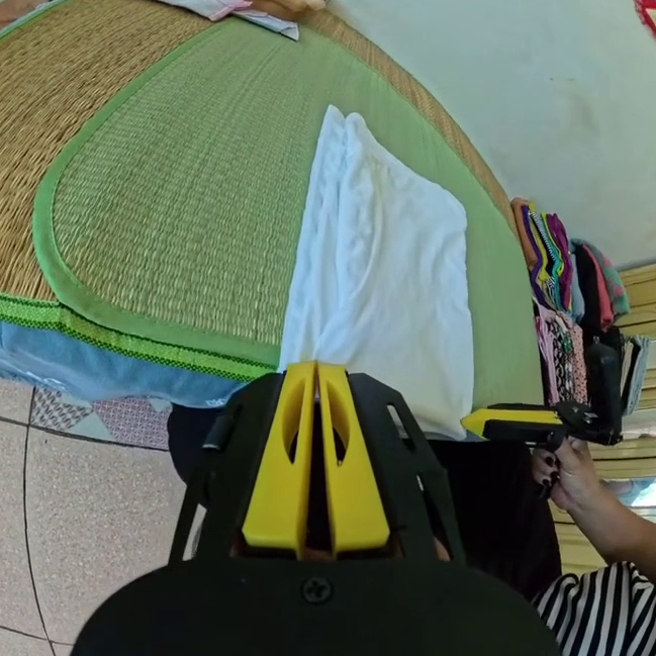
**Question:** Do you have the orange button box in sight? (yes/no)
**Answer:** No.

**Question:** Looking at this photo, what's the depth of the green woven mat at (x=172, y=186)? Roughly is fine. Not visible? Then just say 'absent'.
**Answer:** Roughly 0.23 meters.

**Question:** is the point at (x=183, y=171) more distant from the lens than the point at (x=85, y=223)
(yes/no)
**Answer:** Yes.

